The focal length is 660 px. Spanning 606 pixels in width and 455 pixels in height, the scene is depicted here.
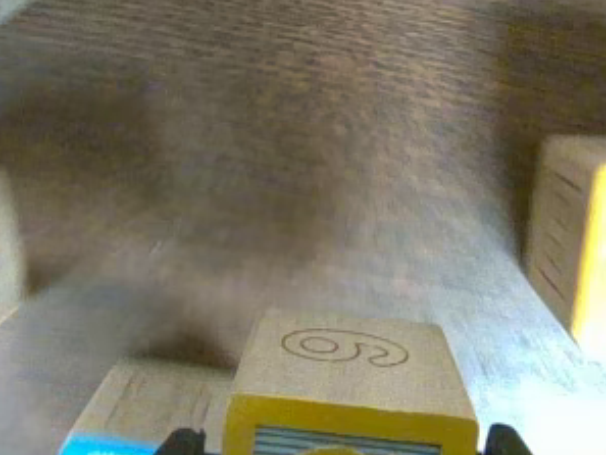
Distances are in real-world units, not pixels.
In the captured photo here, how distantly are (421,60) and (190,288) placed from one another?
0.216ft

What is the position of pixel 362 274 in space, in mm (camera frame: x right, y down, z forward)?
(12, 10, 138)

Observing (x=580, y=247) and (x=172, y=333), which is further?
(x=172, y=333)

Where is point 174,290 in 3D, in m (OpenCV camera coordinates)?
(-0.027, 0.013, 0.140)

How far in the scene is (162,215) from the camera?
0.136 m

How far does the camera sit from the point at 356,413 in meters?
0.077

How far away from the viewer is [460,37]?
0.124 metres

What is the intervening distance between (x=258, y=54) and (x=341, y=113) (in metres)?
0.020

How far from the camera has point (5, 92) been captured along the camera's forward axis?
0.130 meters

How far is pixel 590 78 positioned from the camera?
0.408 ft

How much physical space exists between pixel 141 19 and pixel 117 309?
0.196 feet

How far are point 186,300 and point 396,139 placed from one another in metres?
0.055

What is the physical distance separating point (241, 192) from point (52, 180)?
0.127 ft

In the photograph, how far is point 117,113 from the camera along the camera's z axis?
130mm

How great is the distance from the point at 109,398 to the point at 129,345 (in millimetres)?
17

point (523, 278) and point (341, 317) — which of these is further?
point (523, 278)

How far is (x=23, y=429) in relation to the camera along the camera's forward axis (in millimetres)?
152

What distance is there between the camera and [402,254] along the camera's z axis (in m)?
0.136

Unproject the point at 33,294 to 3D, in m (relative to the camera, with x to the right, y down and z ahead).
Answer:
(-0.057, 0.014, 0.141)

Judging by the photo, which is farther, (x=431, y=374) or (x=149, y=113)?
(x=149, y=113)

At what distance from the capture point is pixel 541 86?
12.5 cm
